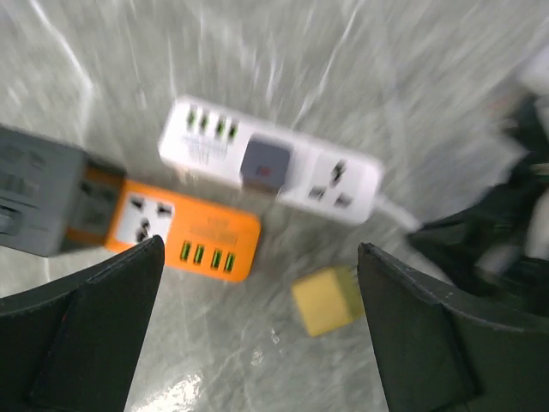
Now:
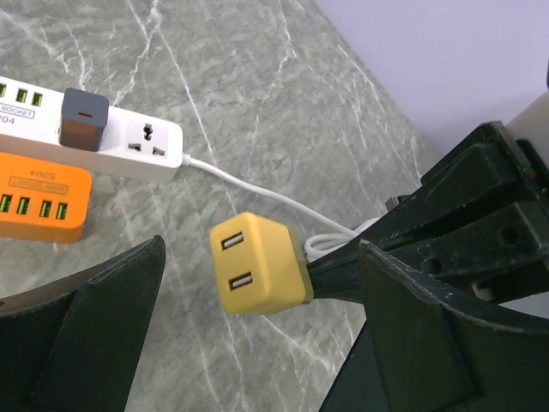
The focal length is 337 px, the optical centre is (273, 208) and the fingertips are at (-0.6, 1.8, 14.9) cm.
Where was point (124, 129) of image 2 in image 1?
[311, 167]
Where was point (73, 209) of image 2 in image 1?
[239, 260]
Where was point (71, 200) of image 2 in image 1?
[239, 250]
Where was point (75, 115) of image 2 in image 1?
[253, 173]
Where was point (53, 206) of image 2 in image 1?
[223, 256]
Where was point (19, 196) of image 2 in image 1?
[196, 244]
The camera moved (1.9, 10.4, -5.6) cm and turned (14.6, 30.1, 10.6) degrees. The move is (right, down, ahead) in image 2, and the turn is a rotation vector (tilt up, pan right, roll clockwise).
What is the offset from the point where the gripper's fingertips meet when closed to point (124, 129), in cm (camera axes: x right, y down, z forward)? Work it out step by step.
In image 1: (311, 167)
Lens distortion: small
Without the rotation = (311, 167) rotated by (-14.6, -30.1, -10.6) degrees = (125, 266)
Shift in y = 266 - 129 = 137 px
Pixels from centre = 266 - 208 = 58 px
Depth = (focal length * move down - pixels from centre * move ahead) / shift = (337 * 10.4 - 58 * (-5.6)) / 137 = (3504.8 - (-324.8)) / 137 = 3829.6 / 137 = 28.0 cm
Right of the camera = (x - centre x) * depth / focal length = (124 - 273) * 28.0 / 337 = -12.4 cm
Down from the camera = (y - centre y) * depth / focal length = (129 - 208) * 28.0 / 337 = -6.6 cm
Offset = (right, down, depth) - fingertips = (-12.4, -6.6, 28.0) - (-0.6, 1.8, 14.9) = (-11.8, -8.4, 13.1) cm
If I closed now, would that point be between the fingertips? no
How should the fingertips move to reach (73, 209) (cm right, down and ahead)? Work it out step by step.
In image 1: (239, 260)
Lens distortion: small
Without the rotation = (239, 260) rotated by (-14.6, -30.1, -10.6) degrees = (41, 407)
Shift in y = 407 - 209 = 198 px
Pixels from centre = 407 - 208 = 199 px
Depth = (focal length * move down - pixels from centre * move ahead) / shift = (337 * 10.4 - 199 * (-5.6)) / 198 = (3504.8 - (-1114.4)) / 198 = 4619.2 / 198 = 23.3 cm
Right of the camera ≈ -14.0 cm
Down from the camera ≈ 0.1 cm
Offset = (right, down, depth) - fingertips = (-14.0, 0.1, 23.3) - (-0.6, 1.8, 14.9) = (-13.4, -1.7, 8.4) cm
If I closed now, would that point be between the fingertips? no
